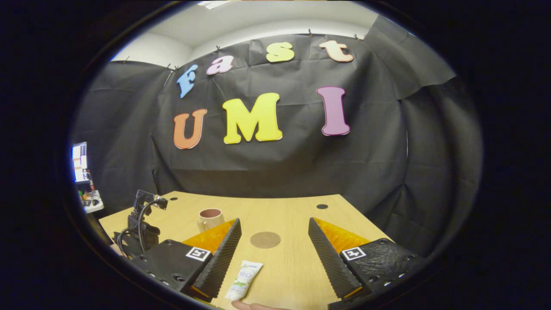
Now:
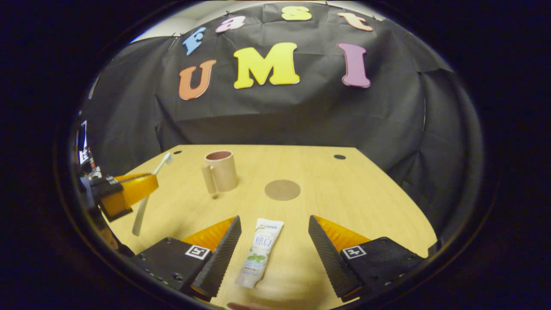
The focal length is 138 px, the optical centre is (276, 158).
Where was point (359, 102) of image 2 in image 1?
[340, 150]
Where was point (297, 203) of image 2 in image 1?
[277, 250]
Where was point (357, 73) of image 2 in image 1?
[336, 120]
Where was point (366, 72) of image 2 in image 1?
[345, 116]
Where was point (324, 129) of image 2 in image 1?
[308, 181]
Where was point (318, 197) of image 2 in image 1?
[295, 248]
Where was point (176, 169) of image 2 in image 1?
[173, 215]
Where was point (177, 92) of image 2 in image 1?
[173, 139]
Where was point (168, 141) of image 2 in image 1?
[165, 187]
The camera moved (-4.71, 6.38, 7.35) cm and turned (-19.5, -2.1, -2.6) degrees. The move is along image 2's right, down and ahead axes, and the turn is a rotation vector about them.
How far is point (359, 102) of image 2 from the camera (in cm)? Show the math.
Match in image 1: (340, 150)
Lens distortion: too large to triangulate
Depth by eye ~ 53.0 cm
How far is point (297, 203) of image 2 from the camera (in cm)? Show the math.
Match in image 1: (277, 250)
Lens distortion: too large to triangulate
Depth by eye ~ 30.9 cm
